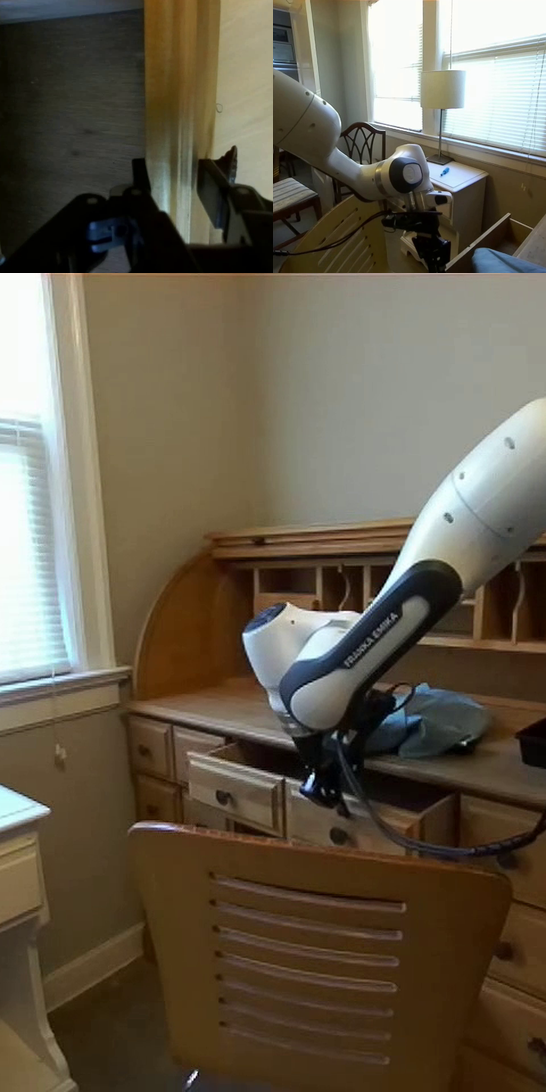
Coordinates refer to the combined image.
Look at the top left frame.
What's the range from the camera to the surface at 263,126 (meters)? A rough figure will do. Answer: 0.43
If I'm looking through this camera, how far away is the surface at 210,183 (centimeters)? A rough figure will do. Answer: 15
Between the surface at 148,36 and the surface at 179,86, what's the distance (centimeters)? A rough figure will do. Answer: 3
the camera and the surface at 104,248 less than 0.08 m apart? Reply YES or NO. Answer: NO
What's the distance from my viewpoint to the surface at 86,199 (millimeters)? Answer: 118
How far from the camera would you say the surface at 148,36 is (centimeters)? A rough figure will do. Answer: 15
